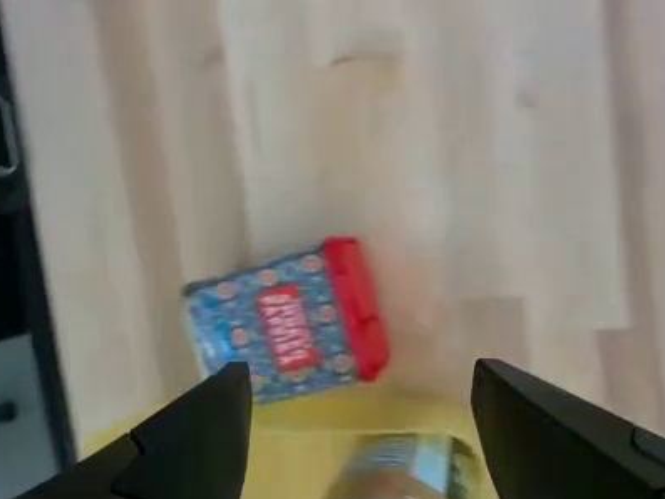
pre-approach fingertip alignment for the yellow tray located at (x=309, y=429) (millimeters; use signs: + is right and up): [-16, -82]
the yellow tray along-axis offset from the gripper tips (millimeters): 109
